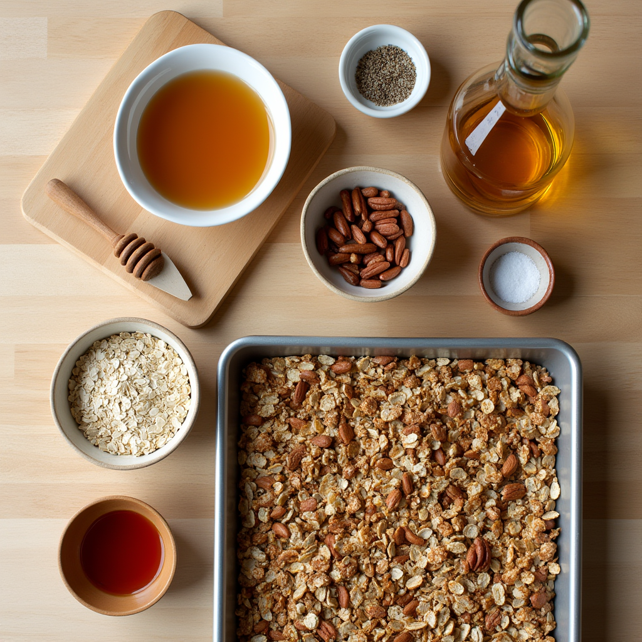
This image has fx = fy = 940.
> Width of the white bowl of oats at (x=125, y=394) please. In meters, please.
0.11m
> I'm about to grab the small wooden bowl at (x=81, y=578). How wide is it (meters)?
0.09m
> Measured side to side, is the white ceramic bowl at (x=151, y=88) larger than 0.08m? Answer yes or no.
yes
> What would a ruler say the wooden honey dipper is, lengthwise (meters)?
0.11m
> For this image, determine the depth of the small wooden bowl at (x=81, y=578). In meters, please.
0.68m
